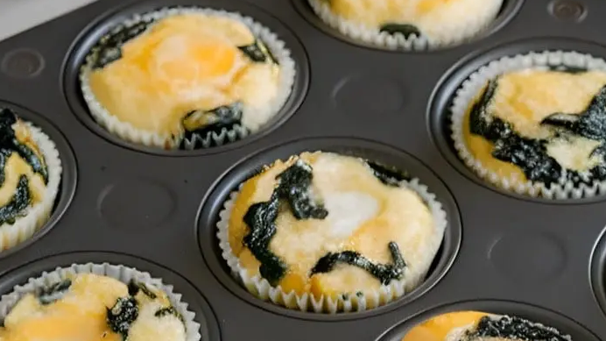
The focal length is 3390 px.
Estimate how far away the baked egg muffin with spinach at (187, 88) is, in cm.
107.0
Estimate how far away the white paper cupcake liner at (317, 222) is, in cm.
102.5
